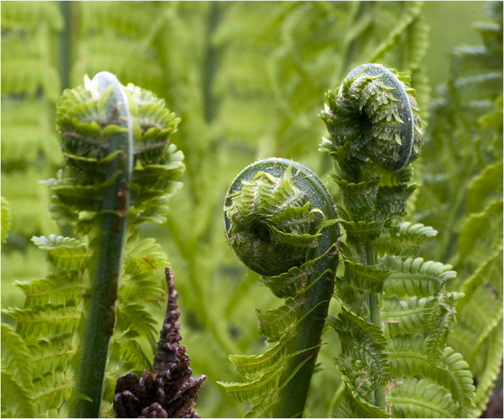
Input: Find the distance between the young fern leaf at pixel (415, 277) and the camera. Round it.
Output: It's roughly 0.28 m from the lens.
